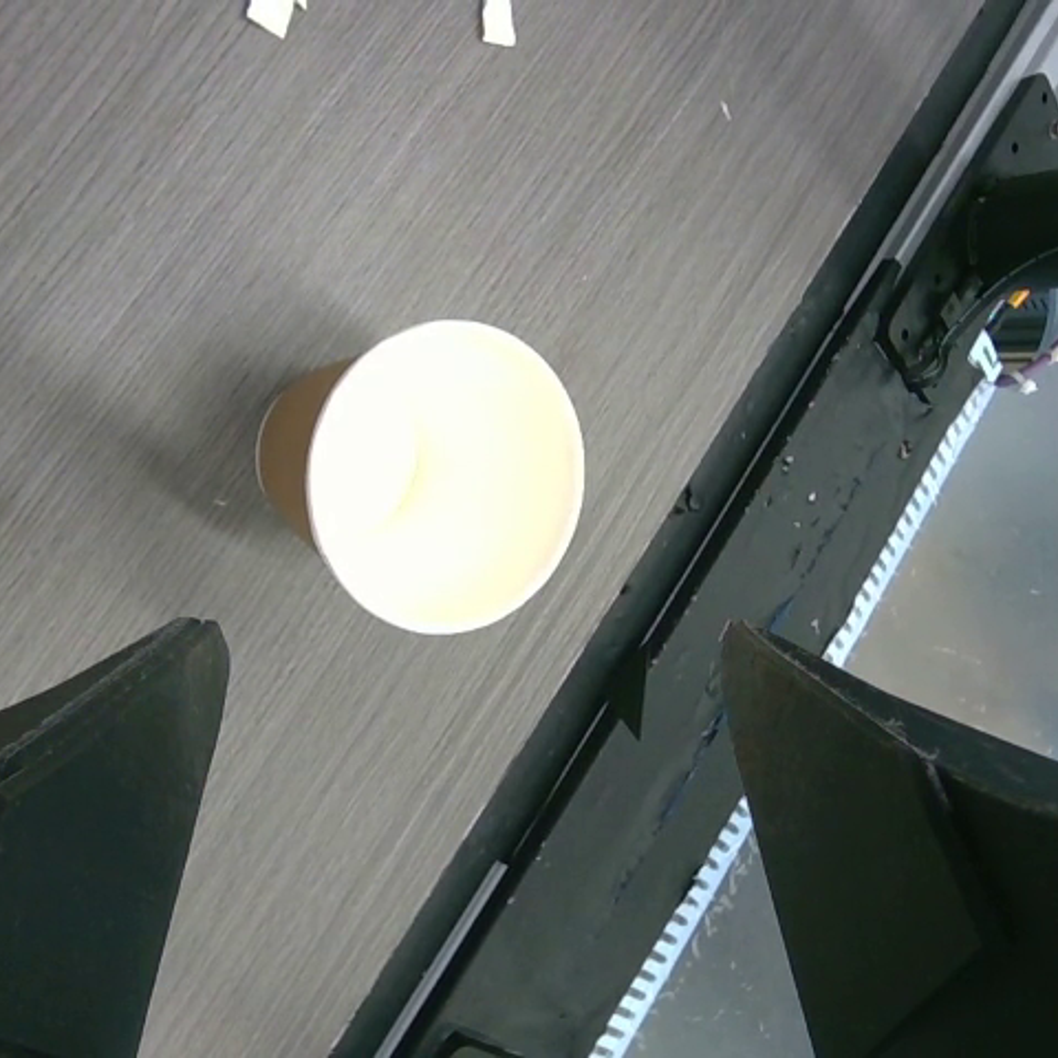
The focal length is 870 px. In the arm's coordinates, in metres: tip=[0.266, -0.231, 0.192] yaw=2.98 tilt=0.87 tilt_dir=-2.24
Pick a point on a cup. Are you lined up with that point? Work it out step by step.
Cup: at (424, 457)
Where the gripper would land if lowered straight down: (221, 524)
Gap right in the picture ≈ 0.078 m
Gap up in the picture ≈ 0.022 m
Picture right, in the arm's axes = (cos(yaw), sin(yaw)) = (cos(2.98), sin(2.98)) = (-0.987, 0.161)
Picture up, in the arm's axes = (-sin(yaw), cos(yaw)) = (-0.161, -0.987)
Move = gap right * picture right + gap up * picture up = 0.078 * (-0.987, 0.161) + 0.022 * (-0.161, -0.987) = (-0.081, -0.009) m
Target = tip + move = (0.266, -0.231) + (-0.081, -0.009) = (0.185, -0.240) m
Length of the move = sqrt((-0.081)^2 + (-0.009)^2) = 0.081 m
Lined up (within 0.02 m)? 0.081 >= 0.02, so no
